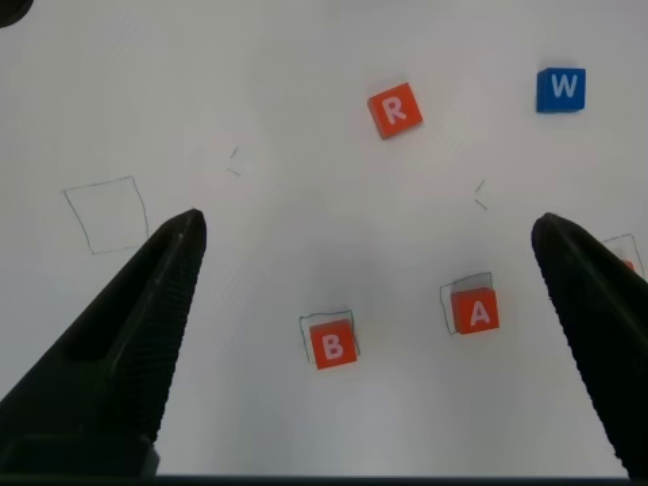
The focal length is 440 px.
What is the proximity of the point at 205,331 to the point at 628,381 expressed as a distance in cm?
28.5

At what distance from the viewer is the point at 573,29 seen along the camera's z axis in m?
0.325

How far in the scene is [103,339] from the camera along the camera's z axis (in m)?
0.082

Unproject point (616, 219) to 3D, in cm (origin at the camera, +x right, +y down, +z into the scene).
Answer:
(23.2, -1.9, 33.9)

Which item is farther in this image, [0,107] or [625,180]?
[625,180]

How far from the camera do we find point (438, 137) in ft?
1.063

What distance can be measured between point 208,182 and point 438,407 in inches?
9.65

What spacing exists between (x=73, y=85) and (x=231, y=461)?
29.6 cm

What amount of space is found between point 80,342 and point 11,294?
294 millimetres

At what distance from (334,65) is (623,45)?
22.5 cm

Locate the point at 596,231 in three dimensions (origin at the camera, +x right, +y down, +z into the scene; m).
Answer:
(0.215, -0.009, 0.339)

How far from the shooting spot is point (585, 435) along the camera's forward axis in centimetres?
35.1

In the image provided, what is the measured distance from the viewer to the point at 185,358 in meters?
0.324

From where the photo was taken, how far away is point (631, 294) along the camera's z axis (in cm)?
8.9

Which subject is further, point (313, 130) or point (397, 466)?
point (397, 466)

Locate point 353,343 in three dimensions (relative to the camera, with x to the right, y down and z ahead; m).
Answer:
(0.021, 0.073, 0.317)

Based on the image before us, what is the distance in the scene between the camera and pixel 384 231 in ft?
1.072

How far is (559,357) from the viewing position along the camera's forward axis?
0.344 metres

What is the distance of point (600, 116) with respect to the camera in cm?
33.2

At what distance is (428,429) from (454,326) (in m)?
0.085

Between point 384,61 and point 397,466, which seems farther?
point 397,466
